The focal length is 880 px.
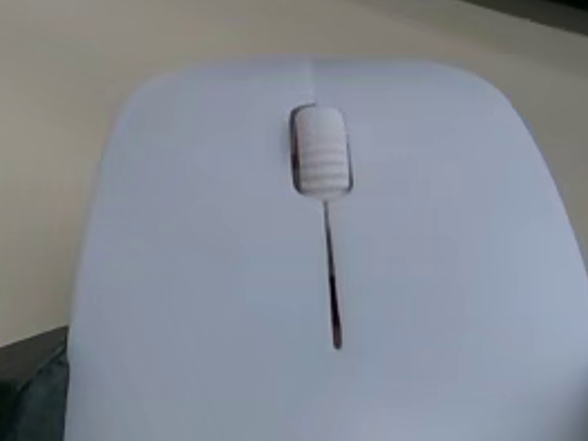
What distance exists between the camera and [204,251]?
0.095 m

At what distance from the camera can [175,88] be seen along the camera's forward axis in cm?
11.7

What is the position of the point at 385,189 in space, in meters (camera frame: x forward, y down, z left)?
(0.102, -0.003, -0.010)

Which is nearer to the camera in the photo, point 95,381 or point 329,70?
point 95,381

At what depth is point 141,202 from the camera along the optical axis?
0.333 ft

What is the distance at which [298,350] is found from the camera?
0.283 feet

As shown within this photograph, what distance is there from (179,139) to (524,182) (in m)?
0.042

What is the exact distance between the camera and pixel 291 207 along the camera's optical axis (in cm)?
10.0

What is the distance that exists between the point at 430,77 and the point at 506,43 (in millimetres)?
128

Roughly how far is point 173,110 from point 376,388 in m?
0.049

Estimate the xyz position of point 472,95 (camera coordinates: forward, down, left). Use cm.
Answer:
(11.7, -1.6, -2.3)

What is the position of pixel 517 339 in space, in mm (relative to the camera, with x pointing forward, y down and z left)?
(89, 12, -22)

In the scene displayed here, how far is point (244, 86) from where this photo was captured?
11.7 centimetres

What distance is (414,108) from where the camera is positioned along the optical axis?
0.373 feet

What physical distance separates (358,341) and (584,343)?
23 mm

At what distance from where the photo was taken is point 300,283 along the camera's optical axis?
0.092m

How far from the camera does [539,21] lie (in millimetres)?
247
